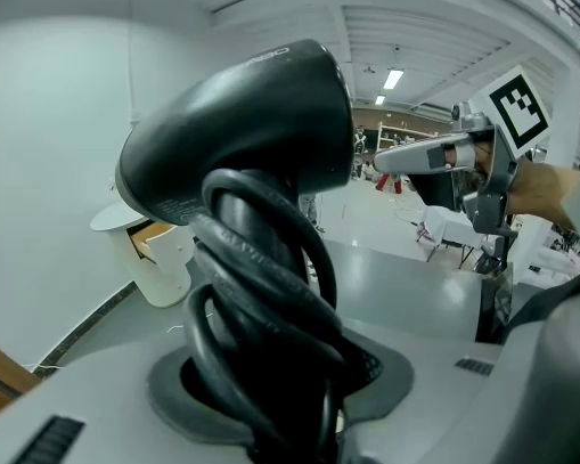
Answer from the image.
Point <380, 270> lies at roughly 1470 millimetres from the camera.
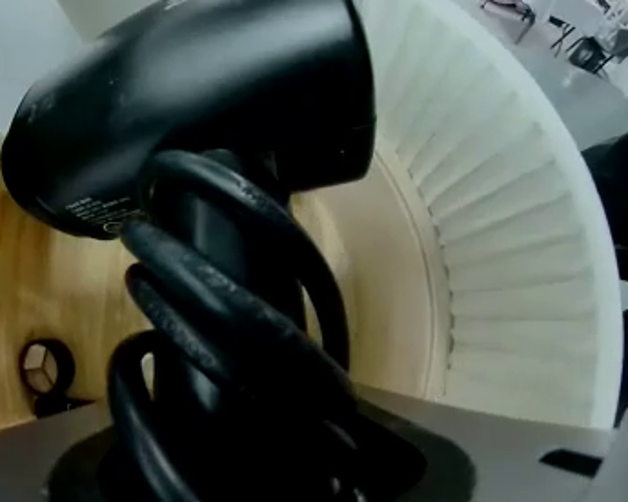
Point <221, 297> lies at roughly 69 millimetres from the camera.
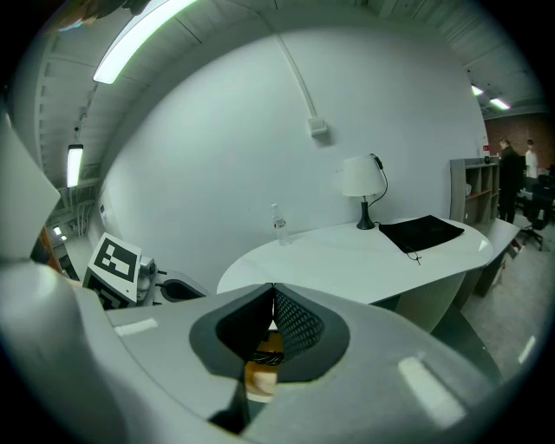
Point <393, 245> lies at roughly 409 millimetres from the camera.
